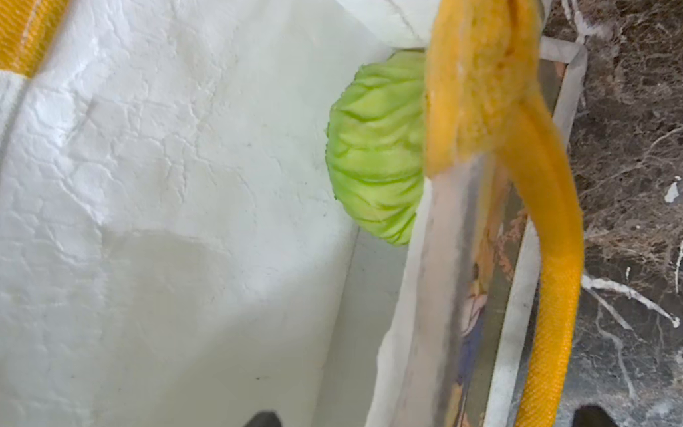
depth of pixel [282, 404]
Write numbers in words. Twenty-nine centimetres
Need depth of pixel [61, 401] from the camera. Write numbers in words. Nineteen centimetres
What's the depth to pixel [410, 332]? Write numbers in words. Eight centimetres
